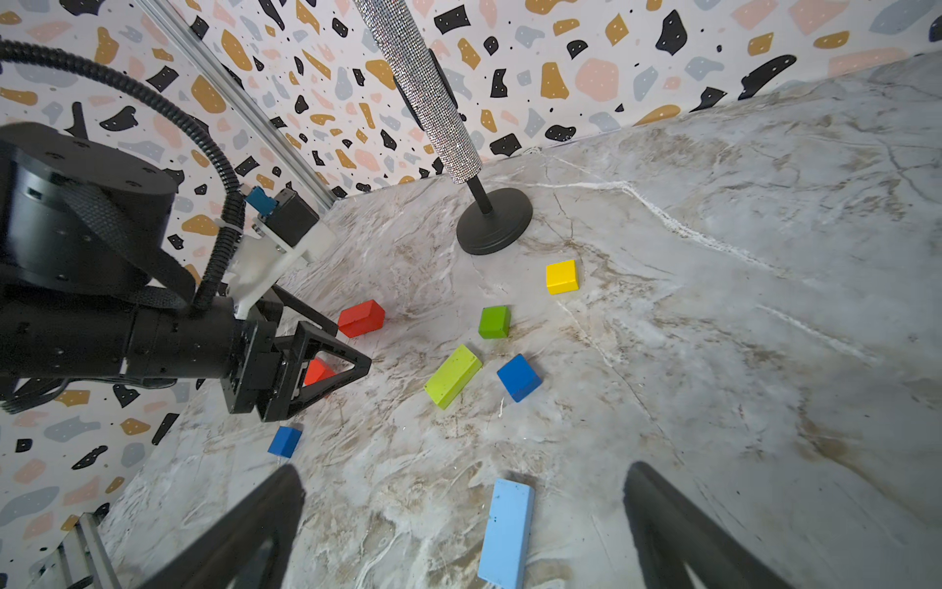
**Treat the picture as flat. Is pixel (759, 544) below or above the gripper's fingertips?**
Pixel (759, 544) appears below the gripper's fingertips in the picture.

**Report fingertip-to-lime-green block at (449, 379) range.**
About 249 mm from the lime-green block at (449, 379).

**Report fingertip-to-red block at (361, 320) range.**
About 385 mm from the red block at (361, 320).

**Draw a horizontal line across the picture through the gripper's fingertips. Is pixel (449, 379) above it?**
Yes.

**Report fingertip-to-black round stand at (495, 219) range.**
About 391 mm from the black round stand.

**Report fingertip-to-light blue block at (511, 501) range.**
About 183 mm from the light blue block at (511, 501).

